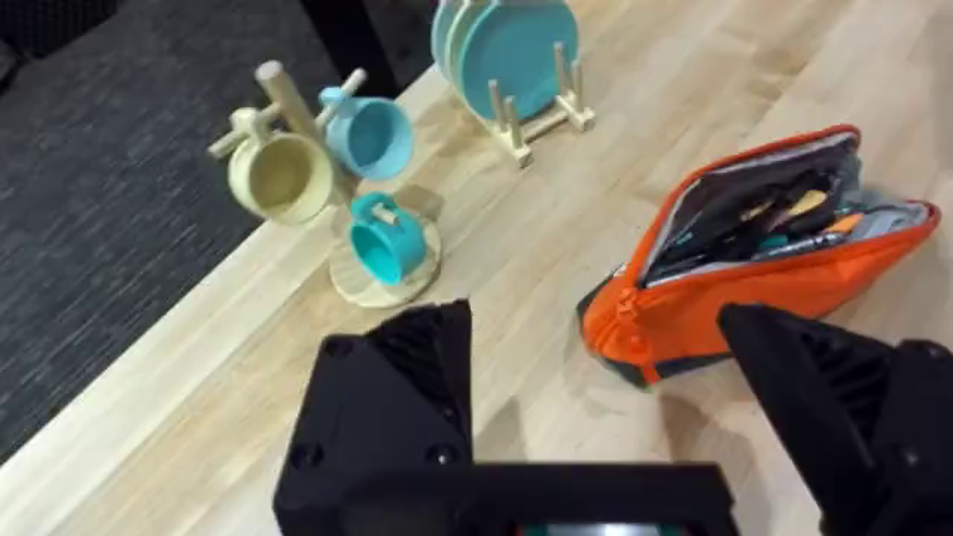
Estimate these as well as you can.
How far into the scene is the round wooden coaster, counting from the camera? Round it.

18 inches.

What's the distance between the teal mug seen at (389, 243) and the bag seen at (646, 313)? Round it.

7 inches.

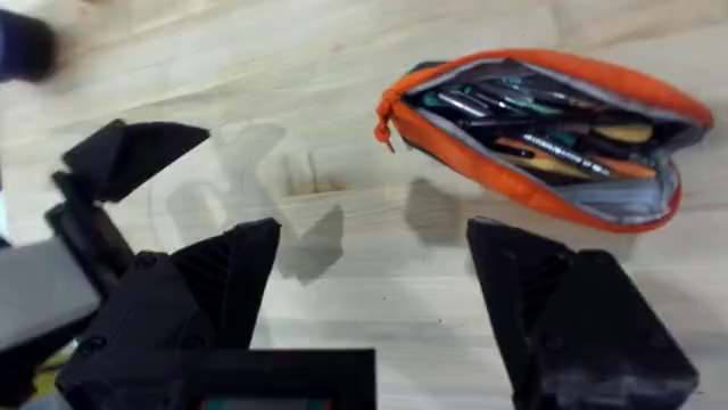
How far into the scene is the bag, counting from the camera? Round it.

12 inches.

